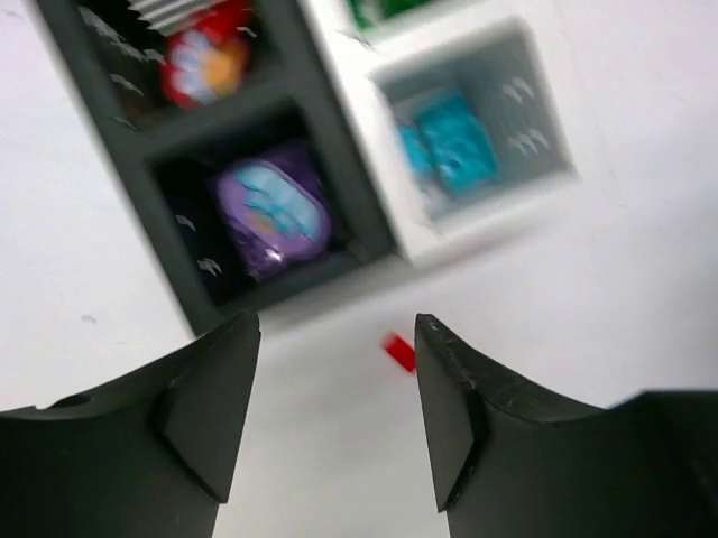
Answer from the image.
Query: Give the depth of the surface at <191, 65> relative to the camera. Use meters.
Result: Roughly 0.262 meters
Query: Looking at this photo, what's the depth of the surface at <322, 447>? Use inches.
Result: Roughly 14.1 inches
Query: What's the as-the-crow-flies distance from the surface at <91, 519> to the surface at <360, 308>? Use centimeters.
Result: Roughly 28.5 centimeters
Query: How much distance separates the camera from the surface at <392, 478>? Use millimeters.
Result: Roughly 364 millimeters
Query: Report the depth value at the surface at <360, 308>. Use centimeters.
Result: Roughly 34.4 centimeters
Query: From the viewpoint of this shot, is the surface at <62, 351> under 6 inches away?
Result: No
